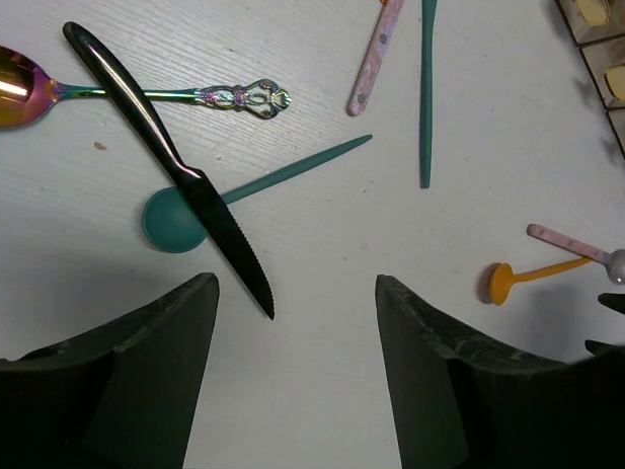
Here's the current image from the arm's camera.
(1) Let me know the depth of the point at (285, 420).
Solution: 0.323 m
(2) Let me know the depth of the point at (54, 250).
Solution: 0.235 m
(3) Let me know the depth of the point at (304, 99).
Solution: 0.281 m
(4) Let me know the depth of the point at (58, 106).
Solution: 0.224 m
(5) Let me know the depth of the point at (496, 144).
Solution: 0.360 m
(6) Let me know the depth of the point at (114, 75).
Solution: 0.224 m
